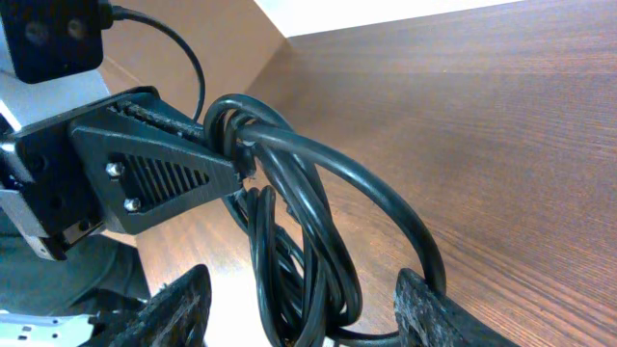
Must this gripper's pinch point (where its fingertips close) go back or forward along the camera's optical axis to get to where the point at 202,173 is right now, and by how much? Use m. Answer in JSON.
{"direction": "forward", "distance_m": 0.051}

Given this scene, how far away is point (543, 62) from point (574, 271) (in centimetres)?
27.3

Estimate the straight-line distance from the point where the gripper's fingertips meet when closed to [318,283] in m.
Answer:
0.023

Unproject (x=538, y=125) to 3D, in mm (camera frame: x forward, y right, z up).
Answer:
(361, 271, 54)

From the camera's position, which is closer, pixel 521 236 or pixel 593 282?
pixel 593 282

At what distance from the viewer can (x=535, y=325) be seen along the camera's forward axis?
269mm

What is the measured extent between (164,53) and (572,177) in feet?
3.031

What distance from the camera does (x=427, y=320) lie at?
0.073m

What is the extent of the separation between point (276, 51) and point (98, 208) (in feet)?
3.199

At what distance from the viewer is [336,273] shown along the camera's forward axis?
0.110 m

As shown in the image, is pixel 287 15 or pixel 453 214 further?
pixel 287 15

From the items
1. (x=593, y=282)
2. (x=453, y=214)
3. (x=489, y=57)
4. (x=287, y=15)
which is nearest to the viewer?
(x=593, y=282)

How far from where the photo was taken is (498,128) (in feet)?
1.281

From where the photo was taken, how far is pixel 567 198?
30.5 cm

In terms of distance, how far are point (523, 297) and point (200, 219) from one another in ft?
2.137

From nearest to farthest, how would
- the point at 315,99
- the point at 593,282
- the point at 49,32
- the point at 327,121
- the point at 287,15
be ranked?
the point at 49,32, the point at 593,282, the point at 327,121, the point at 315,99, the point at 287,15

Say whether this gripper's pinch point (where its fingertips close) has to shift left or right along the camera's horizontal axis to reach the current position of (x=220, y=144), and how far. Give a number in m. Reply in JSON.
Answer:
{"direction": "left", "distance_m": 0.039}

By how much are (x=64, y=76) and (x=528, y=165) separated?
0.415 m

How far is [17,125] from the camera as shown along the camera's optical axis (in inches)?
5.70

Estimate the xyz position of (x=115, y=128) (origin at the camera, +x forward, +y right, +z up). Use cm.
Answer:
(14.4, -8.9, 2.0)

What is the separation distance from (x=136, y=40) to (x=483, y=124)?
845 mm

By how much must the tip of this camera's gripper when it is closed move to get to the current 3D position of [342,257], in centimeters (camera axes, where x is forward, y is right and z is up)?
(1.3, 1.3, 0.5)

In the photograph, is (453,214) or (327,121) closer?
(453,214)

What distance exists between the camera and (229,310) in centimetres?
52.0

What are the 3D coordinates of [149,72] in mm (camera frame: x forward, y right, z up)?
(856, -430, 273)

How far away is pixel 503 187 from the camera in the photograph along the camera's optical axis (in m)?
0.349

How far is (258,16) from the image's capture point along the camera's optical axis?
986 millimetres
